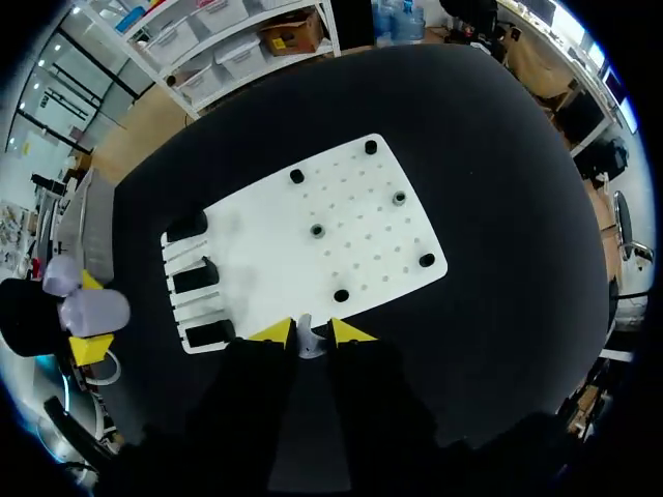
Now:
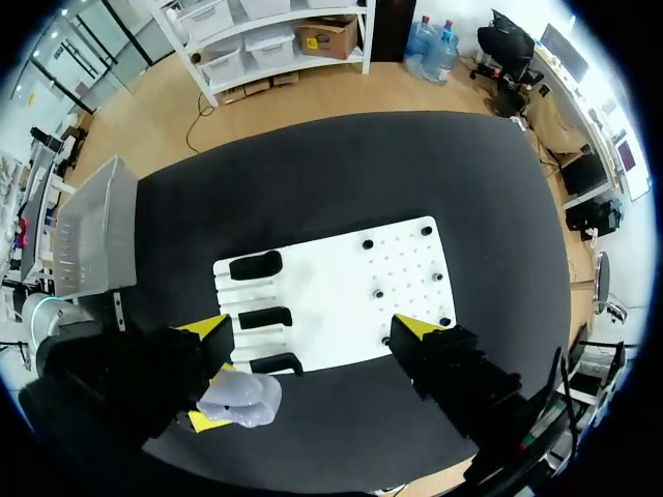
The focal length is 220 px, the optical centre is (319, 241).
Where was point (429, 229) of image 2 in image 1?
[373, 144]
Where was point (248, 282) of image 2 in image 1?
[185, 246]
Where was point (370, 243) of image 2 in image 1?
[300, 175]
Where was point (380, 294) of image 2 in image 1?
[320, 232]
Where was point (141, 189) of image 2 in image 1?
[116, 194]
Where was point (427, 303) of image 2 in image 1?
[393, 237]
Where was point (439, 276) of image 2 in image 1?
[400, 197]
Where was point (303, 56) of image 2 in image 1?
[273, 58]
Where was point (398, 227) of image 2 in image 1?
[335, 152]
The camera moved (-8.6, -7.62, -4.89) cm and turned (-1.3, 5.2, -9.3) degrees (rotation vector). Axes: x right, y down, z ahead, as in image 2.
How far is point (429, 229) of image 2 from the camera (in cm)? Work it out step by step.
Match in image 1: (373, 144)
Lens distortion: too large to triangulate
Depth by eye ≈ 24.8 cm
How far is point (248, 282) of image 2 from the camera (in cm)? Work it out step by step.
Match in image 1: (185, 246)
Lens distortion: too large to triangulate
Depth by eye ≈ 25.9 cm
